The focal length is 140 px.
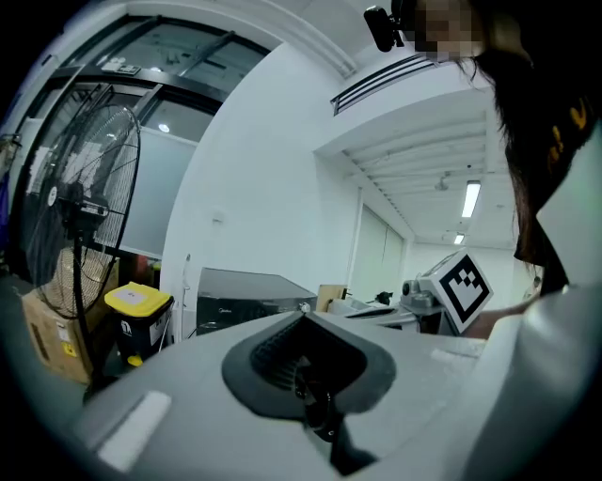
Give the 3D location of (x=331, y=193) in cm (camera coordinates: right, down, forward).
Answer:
(38.3, -65.0, 183.6)

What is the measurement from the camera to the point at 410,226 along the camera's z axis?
12.877ft

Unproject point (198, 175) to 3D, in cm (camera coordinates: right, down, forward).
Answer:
(-83.2, -53.6, 92.0)

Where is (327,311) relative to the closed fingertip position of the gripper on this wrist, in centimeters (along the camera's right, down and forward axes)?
(33.9, 92.8, 175.3)

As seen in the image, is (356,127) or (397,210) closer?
(356,127)

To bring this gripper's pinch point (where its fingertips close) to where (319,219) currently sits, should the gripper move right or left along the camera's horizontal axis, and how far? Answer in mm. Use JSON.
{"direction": "right", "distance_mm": 191}

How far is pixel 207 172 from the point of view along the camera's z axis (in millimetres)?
958

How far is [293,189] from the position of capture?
146.4 centimetres

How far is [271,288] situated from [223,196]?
0.868 meters

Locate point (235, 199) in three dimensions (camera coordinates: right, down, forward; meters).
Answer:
(-0.581, -0.366, 1.125)

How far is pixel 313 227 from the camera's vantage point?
65.75 inches

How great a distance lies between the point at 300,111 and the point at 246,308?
2164 mm

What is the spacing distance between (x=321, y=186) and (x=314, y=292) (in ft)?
4.438

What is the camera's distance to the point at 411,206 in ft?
8.953

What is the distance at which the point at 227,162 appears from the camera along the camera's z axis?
1045 mm

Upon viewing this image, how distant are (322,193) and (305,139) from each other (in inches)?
27.80

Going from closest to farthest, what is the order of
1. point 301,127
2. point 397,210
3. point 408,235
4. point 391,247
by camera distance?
1. point 301,127
2. point 397,210
3. point 391,247
4. point 408,235

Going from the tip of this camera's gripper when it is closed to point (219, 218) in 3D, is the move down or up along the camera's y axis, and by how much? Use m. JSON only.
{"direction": "up", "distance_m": 0.248}

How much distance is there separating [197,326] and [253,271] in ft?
2.816

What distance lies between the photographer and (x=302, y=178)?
152.8cm

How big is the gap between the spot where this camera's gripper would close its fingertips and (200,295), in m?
0.510

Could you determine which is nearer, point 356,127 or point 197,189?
point 197,189

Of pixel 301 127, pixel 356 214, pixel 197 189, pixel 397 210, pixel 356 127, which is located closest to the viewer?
pixel 197 189

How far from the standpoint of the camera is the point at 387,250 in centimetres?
352.2

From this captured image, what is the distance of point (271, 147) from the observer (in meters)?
1.274

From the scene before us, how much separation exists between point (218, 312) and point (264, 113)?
1.802 m

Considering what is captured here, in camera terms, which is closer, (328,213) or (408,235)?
(328,213)
